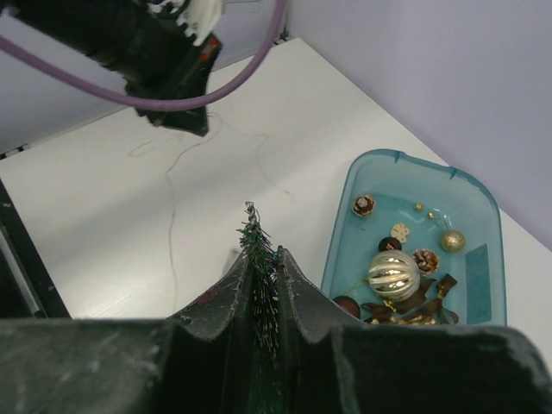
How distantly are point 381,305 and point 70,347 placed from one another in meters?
0.530

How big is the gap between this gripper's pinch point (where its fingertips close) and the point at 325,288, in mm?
318

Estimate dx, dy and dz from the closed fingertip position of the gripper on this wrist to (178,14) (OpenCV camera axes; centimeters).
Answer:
(-8.3, -19.3, 14.6)

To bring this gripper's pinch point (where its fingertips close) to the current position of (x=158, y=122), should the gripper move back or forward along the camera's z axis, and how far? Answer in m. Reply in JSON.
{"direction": "forward", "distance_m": 0.168}

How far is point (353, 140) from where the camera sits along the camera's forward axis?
691mm

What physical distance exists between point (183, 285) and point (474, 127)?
579 millimetres

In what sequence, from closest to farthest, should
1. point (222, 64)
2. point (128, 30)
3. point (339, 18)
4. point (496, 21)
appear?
point (128, 30) < point (496, 21) < point (339, 18) < point (222, 64)

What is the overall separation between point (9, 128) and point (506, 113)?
34.85 inches

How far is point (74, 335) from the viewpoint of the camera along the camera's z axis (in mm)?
33

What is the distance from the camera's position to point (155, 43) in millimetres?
275

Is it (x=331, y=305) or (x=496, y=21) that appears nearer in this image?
(x=331, y=305)

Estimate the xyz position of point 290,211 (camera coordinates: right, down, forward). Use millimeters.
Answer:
(25, 3, 593)

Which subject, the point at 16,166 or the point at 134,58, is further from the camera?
the point at 16,166

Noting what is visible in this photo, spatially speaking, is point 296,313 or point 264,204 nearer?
point 296,313

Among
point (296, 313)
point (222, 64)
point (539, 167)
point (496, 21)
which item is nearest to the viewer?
point (296, 313)

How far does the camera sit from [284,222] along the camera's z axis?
1.904 ft

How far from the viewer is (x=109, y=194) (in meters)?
0.572

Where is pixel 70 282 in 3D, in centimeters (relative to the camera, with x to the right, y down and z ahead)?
(-30.4, 10.7, 49.5)

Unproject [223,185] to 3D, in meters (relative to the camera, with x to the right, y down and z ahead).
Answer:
(-0.093, -0.043, 0.604)

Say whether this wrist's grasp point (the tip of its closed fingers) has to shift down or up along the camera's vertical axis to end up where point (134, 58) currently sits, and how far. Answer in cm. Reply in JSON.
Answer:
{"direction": "up", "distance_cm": 14.3}

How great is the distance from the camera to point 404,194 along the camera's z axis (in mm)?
619

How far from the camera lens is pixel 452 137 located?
2.162 ft

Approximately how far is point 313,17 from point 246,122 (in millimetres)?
322

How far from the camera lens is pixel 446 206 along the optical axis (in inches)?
23.68

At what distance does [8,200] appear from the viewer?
55.1 centimetres

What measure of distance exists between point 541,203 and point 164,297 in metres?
0.654

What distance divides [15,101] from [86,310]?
40.8 centimetres
